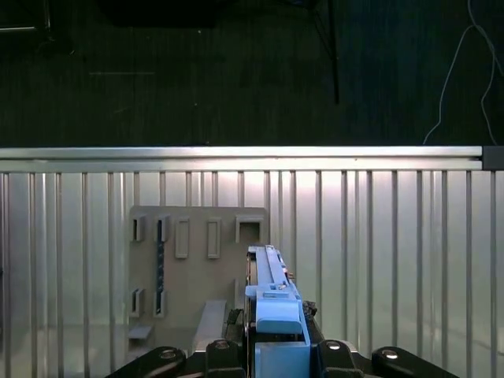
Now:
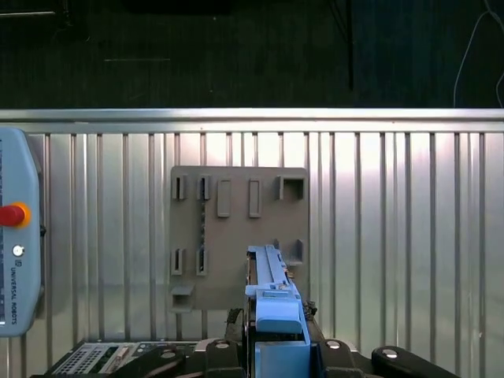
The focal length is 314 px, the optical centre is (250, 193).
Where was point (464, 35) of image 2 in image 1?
[450, 48]
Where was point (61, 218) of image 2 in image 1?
[20, 258]
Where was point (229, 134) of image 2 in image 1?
[189, 173]
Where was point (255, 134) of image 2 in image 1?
[215, 173]
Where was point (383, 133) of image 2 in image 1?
[344, 171]
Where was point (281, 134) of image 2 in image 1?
[241, 172]
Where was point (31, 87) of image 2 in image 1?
[15, 101]
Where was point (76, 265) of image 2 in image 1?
[36, 305]
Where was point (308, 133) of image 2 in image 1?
[268, 172]
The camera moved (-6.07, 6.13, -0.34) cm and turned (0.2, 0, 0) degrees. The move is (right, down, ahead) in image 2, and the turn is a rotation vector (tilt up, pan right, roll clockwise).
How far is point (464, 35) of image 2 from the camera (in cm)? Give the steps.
Same point in image 1: (450, 48)
Lens distortion: small
Corrected for the turn = (450, 48) rotated by (-0.2, 0, 0) degrees = (450, 49)
Parallax in x = 450 - 464 = -14 px
Pixels from centre = 450 - 250 = 200 px
Depth = (focal length · move right - pixels from centre · move ahead) / parallax = (314 · (-6.07) - 200 · (-0.34)) / (-14) = (-1905.98 - (-68)) / (-14) = -1837.98 / (-14) = 131.3 cm
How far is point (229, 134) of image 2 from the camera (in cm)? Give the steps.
Same point in image 1: (189, 173)
Lens distortion: small
Corrected for the turn = (189, 173) rotated by (-0.2, 0, 0) degrees = (189, 174)
Parallax in x = 189 - 229 = -40 px
Pixels from centre = 189 - 250 = -61 px
Depth = (focal length · move right - pixels from centre · move ahead) / parallax = (314 · (-6.07) - (-61) · (-0.34)) / (-40) = (-1905.98 - 20.74) / (-40) = -1926.72 / (-40) = 48.2 cm
